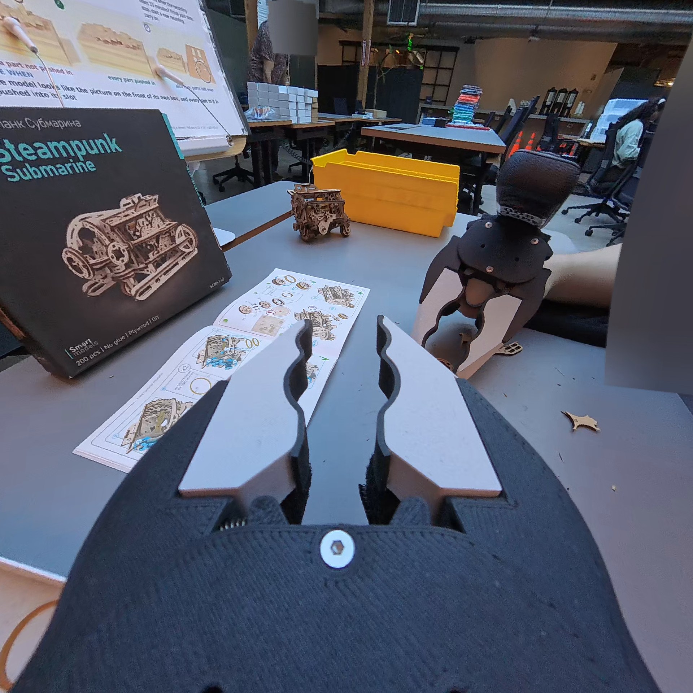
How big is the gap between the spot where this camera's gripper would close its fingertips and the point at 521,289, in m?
0.184

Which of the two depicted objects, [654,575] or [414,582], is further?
[654,575]

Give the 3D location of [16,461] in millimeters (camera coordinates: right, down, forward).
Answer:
(-214, 75, 188)

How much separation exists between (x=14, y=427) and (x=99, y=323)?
90 mm

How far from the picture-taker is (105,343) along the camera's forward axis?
25.0cm

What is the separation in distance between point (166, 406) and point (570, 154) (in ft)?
22.795

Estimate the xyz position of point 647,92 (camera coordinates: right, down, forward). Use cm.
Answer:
(509.9, -431.0, 492.8)

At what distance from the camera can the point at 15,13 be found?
0.229 m

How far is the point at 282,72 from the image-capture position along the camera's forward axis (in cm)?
268.8

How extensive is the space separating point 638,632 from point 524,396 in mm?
159

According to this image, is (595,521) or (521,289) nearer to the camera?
(595,521)

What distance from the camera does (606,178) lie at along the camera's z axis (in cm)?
319.0

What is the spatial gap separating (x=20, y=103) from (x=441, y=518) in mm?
394

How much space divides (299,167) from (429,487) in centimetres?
521.7

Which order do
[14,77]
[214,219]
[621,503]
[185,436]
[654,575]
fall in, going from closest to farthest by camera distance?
[185,436]
[654,575]
[621,503]
[14,77]
[214,219]

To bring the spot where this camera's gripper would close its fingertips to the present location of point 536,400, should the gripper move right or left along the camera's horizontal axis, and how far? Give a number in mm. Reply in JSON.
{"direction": "right", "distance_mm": 178}

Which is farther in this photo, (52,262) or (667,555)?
(52,262)

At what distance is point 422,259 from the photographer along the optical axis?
49.8 centimetres

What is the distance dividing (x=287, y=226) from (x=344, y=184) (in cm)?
14.0

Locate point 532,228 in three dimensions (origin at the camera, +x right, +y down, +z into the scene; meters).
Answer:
(0.162, -0.102, 0.252)

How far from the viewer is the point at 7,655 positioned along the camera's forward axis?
126 millimetres

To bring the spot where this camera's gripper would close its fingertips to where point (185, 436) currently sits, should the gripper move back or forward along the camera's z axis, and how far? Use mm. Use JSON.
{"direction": "back", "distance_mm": 78}

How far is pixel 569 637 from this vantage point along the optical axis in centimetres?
4.1

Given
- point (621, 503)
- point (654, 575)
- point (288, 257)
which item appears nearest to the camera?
point (654, 575)

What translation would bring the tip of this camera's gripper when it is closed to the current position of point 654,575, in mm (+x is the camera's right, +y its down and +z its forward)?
(182, 149, 19)

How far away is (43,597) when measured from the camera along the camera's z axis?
14.1 centimetres

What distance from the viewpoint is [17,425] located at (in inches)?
8.16
